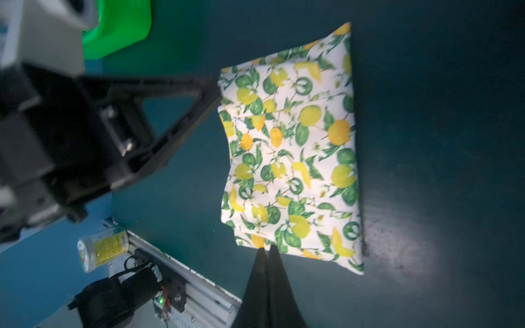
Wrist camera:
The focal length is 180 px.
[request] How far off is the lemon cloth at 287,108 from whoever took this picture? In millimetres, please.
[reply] 216 millimetres, roughly.
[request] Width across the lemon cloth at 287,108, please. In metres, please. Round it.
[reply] Around 0.16 metres across.
